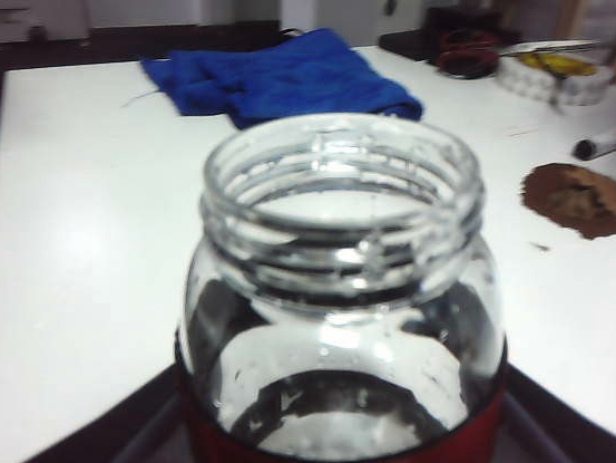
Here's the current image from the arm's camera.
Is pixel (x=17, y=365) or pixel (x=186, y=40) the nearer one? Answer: pixel (x=17, y=365)
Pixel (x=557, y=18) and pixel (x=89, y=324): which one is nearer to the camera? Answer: pixel (x=89, y=324)
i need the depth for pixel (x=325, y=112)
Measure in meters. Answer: 0.400
